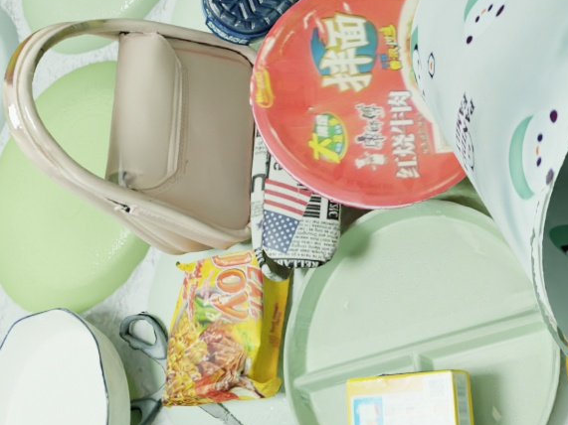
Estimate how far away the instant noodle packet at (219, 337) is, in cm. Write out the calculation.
Opposite edges: (226, 253), (226, 401)
Real size ≈ 12.5 cm
Size in the image = 401 - 253 = 148 px
Focal length ≈ 910 px
Depth = focal length * real size / size in the image = 910 * 12.5 / 148 = 76.9 cm
